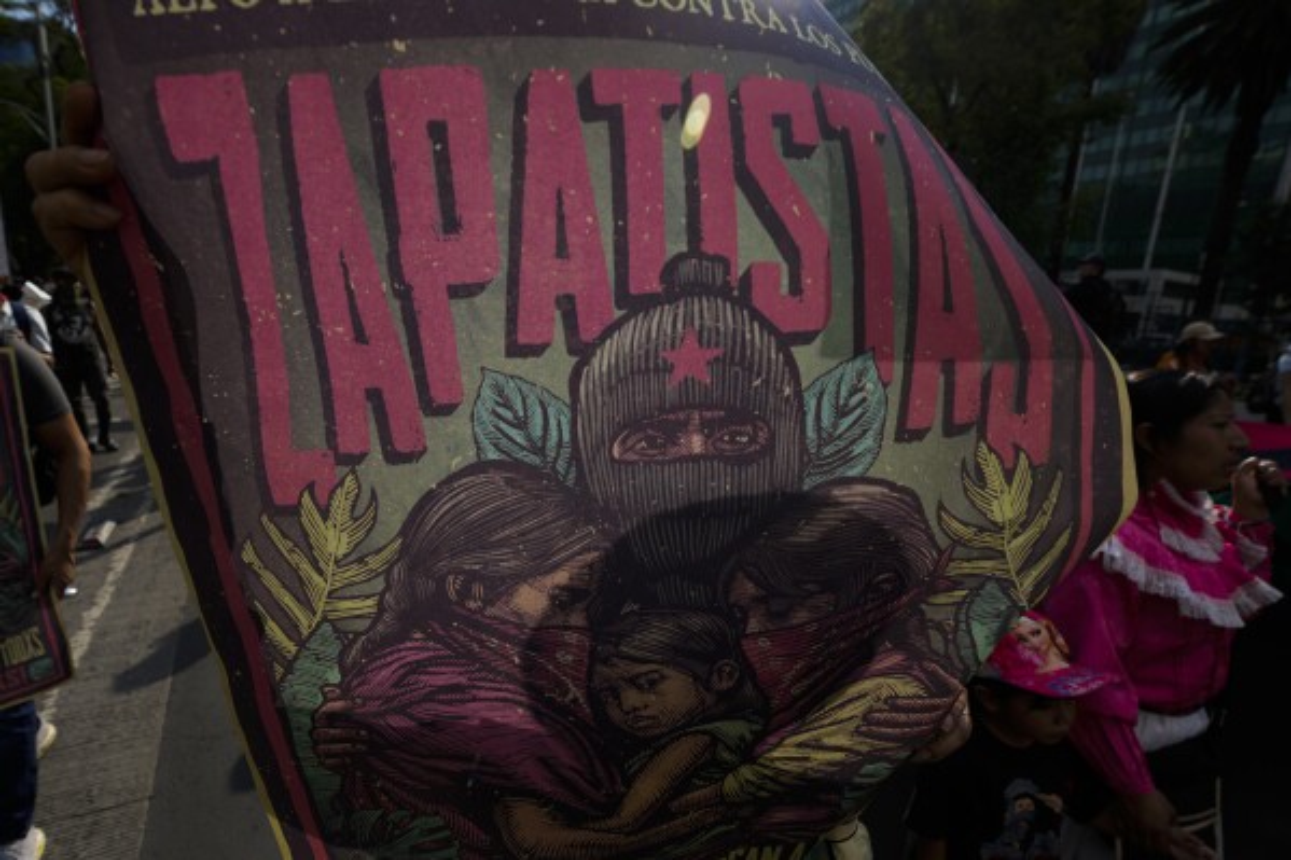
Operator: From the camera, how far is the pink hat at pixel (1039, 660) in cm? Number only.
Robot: 153.4
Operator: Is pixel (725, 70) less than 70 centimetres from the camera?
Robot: No.
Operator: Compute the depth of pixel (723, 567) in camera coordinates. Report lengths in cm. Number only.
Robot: 89.7
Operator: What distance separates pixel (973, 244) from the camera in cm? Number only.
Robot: 98.5
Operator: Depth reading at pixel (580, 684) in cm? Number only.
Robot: 88.1
